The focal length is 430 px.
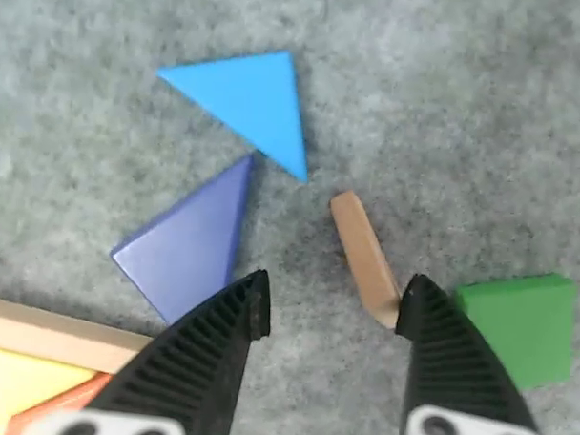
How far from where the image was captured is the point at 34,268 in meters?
0.129

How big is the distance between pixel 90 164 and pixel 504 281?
131 mm

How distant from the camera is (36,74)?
0.115 meters

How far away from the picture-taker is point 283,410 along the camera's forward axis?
148 millimetres

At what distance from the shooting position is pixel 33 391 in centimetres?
13.0

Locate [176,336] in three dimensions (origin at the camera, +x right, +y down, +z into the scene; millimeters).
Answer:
(-25, 26, 95)

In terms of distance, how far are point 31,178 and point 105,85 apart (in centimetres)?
3.4

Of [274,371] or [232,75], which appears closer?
[232,75]

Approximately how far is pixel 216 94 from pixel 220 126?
12 mm

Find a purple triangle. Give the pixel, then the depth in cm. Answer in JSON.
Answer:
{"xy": [188, 246], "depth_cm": 12.0}

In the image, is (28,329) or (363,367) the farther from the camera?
(363,367)

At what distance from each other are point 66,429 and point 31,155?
0.079m

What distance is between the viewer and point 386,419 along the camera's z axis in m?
0.153

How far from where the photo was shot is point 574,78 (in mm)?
125

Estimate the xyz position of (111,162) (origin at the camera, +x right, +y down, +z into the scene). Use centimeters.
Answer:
(-5.0, -1.5, 12.2)

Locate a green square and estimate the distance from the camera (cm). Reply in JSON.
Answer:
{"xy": [518, 326], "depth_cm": 13.6}

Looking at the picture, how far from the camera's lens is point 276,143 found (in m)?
0.116

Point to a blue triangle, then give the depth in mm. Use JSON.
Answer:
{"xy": [249, 96], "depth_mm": 112}

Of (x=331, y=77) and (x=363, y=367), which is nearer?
(x=331, y=77)

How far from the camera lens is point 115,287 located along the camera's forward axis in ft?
0.434
